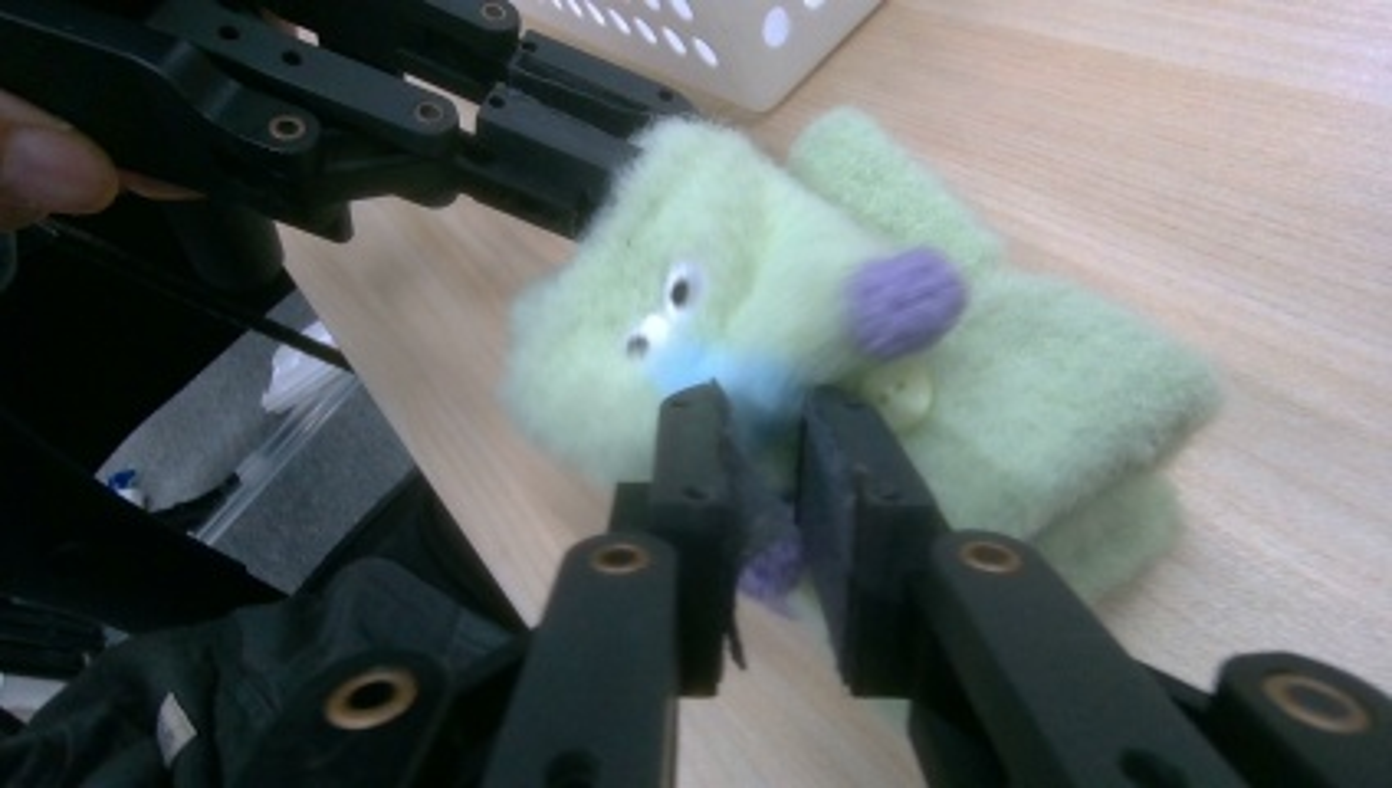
I'm about to grab the purple pompom seen at (x=907, y=293). How wide is it (millimetres)? Return JSON.
=> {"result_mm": 14}
